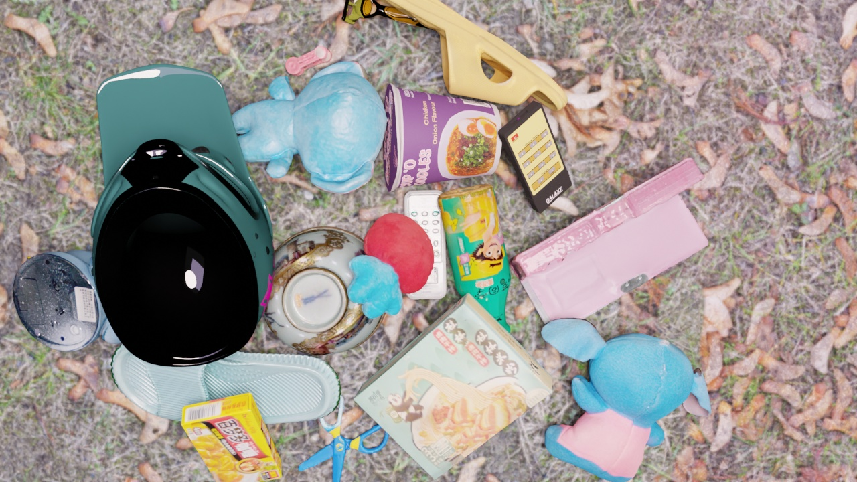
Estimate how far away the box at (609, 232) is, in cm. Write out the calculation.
Opposite edges: (519, 281), (703, 176)
Actual size ≈ 24.9 cm
Apparent size = √((703 − 519)² + (281 − 176)²) = 212 px
Focal length ≈ 610 px
Distance from the camera = focal length × actual size / apparent size = 610 × 24.9 / 212 = 71.6 cm
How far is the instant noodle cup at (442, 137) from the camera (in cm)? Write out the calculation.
Opposite edges: (382, 142), (501, 142)
Actual size ≈ 13.6 cm
Apparent size = 501 − 382 = 119 px
Distance from the camera = focal length × actual size / apparent size = 610 × 13.6 / 119 = 69.7 cm
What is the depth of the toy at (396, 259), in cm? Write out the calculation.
Opposite edges: (390, 213), (390, 315)
Actual size ≈ 11.5 cm
Apparent size = 315 − 213 = 102 px
Distance from the camera = focal length × actual size / apparent size = 610 × 11.5 / 102 = 68.8 cm
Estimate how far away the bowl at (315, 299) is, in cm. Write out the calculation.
Opposite edges: (322, 226), (322, 355)
Actual size ≈ 15.0 cm
Apparent size = 355 − 226 = 129 px
Distance from the camera = focal length × actual size / apparent size = 610 × 15.0 / 129 = 70.9 cm
